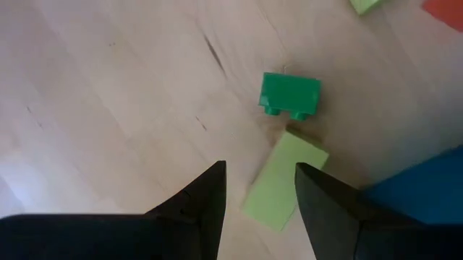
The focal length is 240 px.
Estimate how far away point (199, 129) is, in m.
0.178
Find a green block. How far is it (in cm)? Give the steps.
Position in the image: (270, 202)
Opposite edges: (260, 221), (307, 142)
Span in pixels = √((307 - 260)² + (221 - 142)²) = 92 px
Physical span ≈ 6.2 cm
Depth = focal length × physical span / span in pixels = 240 × 6.2 / 92 = 16.2 cm
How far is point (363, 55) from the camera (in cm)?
14.8
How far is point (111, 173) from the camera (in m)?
0.201
